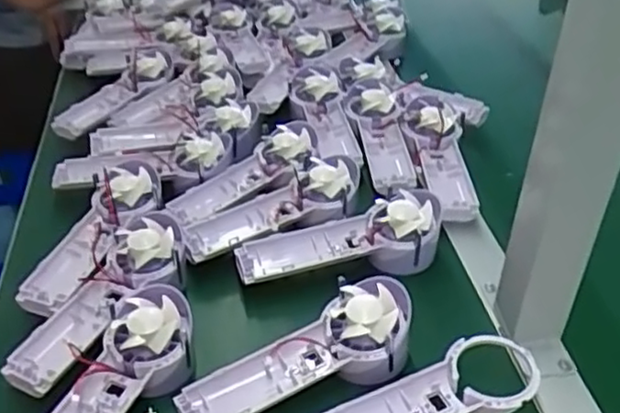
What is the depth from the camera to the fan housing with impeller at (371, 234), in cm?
57.8
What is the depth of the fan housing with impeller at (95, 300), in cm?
52.2
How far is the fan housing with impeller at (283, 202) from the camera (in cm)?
60.7
